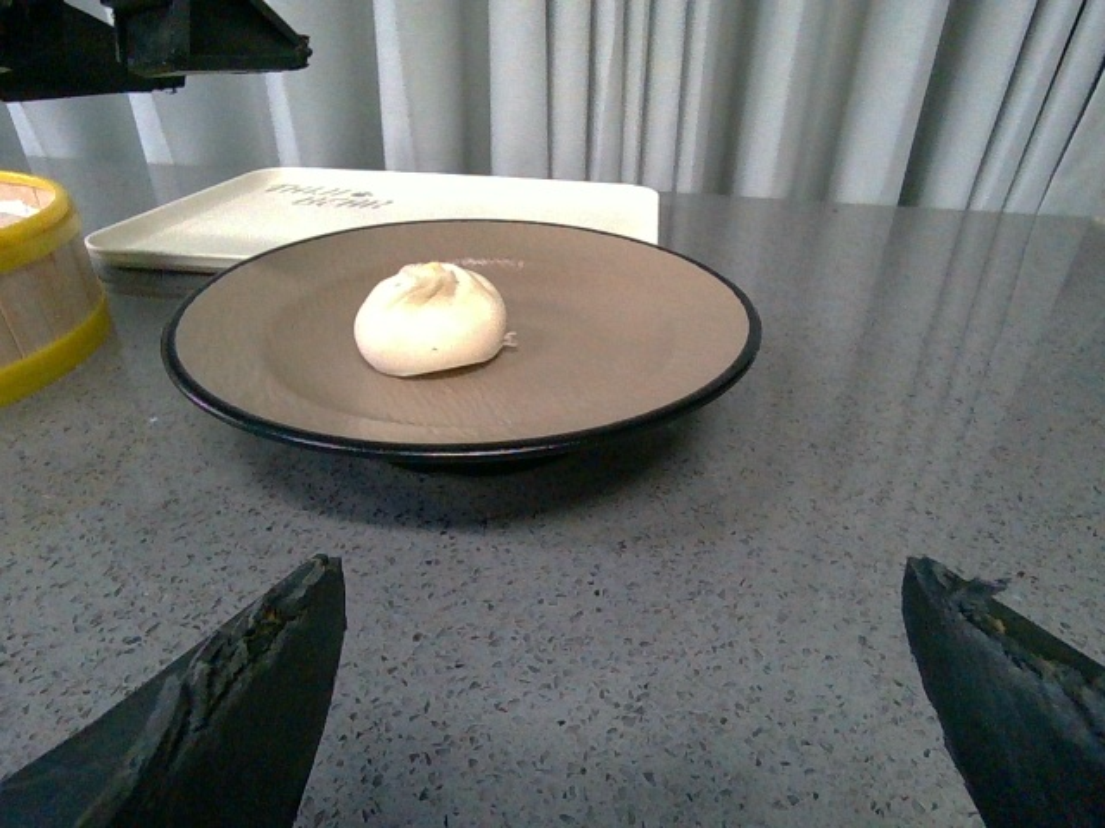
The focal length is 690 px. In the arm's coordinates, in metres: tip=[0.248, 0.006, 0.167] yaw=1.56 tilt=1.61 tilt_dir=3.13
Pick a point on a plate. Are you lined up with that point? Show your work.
Plate: at (726, 345)
Going straight down, the gripper lands: below the image
Offset right in the image ~ 0.053 m
Offset up in the image ~ 0.152 m
Image right, in the arm's axes = (cos(yaw), sin(yaw)) = (cos(1.56), sin(1.56)) = (0.011, 1.000)
Image up, in the arm's axes = (-sin(yaw), cos(yaw)) = (-1.000, 0.011)
Move = offset right * image right + offset up * image up = 0.053 * (0.011, 1.000) + 0.152 * (-1.000, 0.011) = (-0.151, 0.055) m
Goal = tip + move = (0.248, 0.006) + (-0.151, 0.055) = (0.097, 0.061) m
Distance to move = sqrt((-0.151)**2 + 0.055**2) = 0.161 m
Lined up (within 0.02 m)? 0.161 >= 0.02, so no
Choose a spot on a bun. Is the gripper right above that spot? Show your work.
Bun: at (429, 318)
Going straight down, the gripper lands: below the image
Offset right in the image ~ -0.054 m
Offset up in the image ~ 0.161 m
Image right, in the arm's axes = (cos(yaw), sin(yaw)) = (cos(1.56), sin(1.56)) = (0.011, 1.000)
Image up, in the arm's axes = (-sin(yaw), cos(yaw)) = (-1.000, 0.011)
Move = offset right * image right + offset up * image up = -0.054 * (0.011, 1.000) + 0.161 * (-1.000, 0.011) = (-0.162, -0.052) m
Goal = tip + move = (0.248, 0.006) + (-0.162, -0.052) = (0.086, -0.046) m
Distance to move = sqrt((-0.162)**2 + (-0.052)**2) = 0.170 m
Lined up (within 0.02 m)? 0.170 >= 0.02, so no
